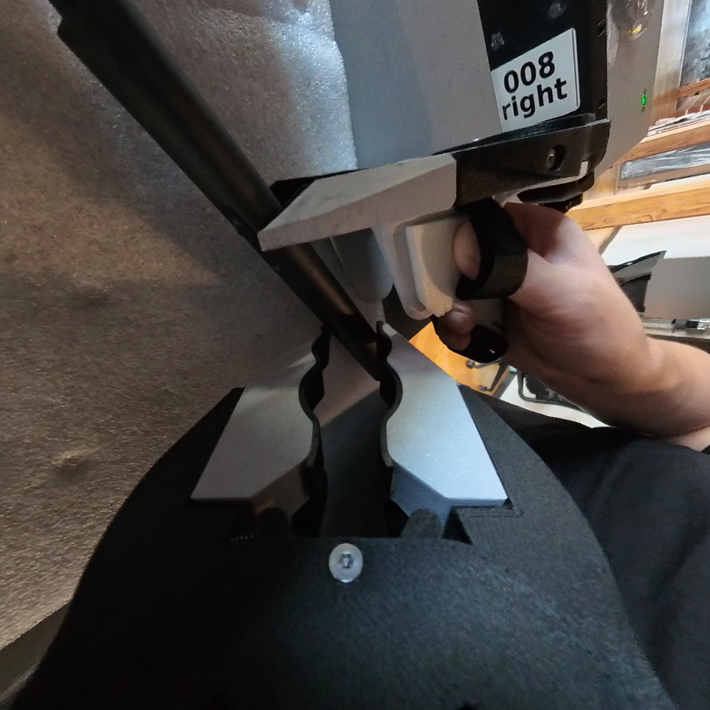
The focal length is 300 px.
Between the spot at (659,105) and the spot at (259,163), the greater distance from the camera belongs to the spot at (659,105).
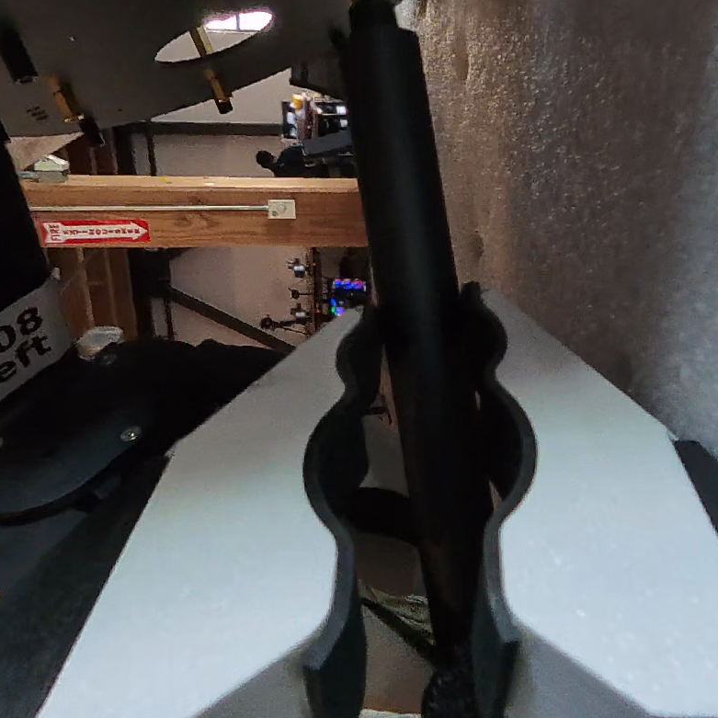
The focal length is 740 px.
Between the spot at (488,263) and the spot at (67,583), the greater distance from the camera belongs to the spot at (488,263).
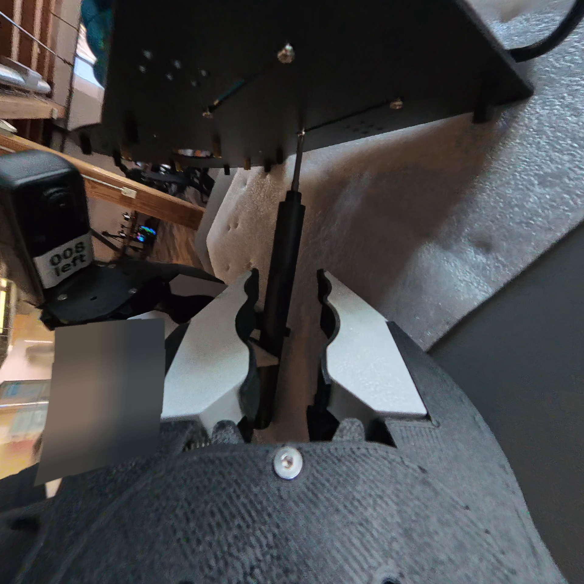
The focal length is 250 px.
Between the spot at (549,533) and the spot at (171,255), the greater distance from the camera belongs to the spot at (171,255).
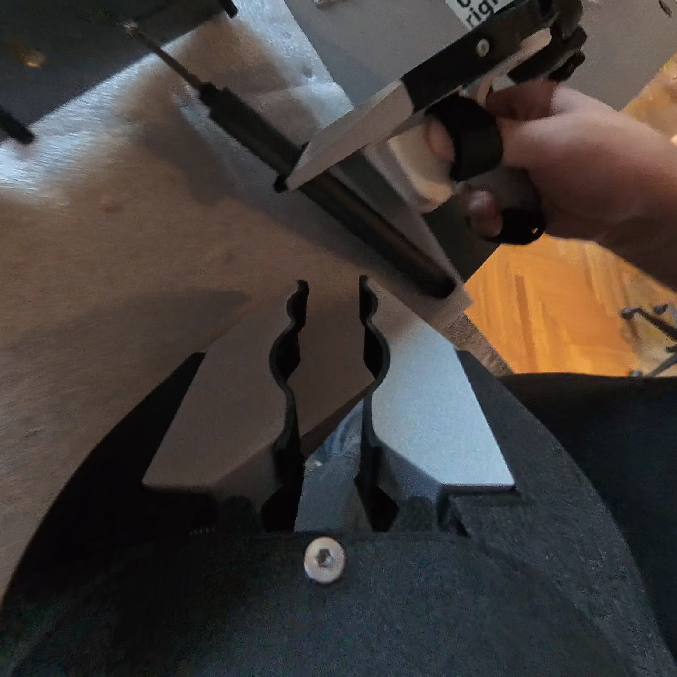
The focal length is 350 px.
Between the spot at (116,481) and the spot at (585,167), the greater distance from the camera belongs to the spot at (585,167).
